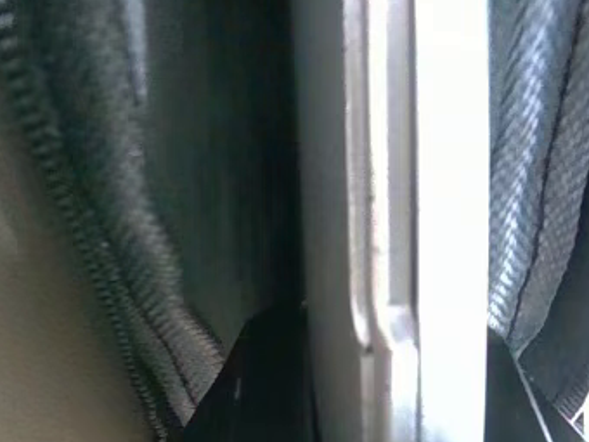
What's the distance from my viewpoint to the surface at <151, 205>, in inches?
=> It's roughly 2.9 inches from the lens.
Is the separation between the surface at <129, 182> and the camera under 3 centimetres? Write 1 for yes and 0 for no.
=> 0
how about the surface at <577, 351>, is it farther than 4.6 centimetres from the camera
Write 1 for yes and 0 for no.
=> 1
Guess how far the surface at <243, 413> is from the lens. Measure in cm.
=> I'd say 6.4 centimetres.
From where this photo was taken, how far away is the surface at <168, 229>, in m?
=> I'd say 0.077 metres.
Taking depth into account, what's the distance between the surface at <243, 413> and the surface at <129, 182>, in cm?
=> roughly 2.7 centimetres
